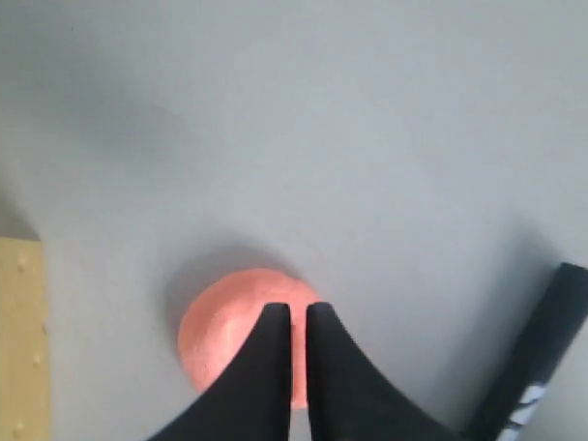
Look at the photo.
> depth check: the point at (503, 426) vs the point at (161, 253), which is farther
the point at (161, 253)
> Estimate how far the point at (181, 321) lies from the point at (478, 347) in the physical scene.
10.8 cm
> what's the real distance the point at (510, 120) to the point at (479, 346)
8.6 cm
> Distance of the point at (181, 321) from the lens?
17.7 cm
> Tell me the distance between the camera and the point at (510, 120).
18.3 cm
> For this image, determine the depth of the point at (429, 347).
17.4 cm
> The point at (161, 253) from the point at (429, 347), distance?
10.5 cm
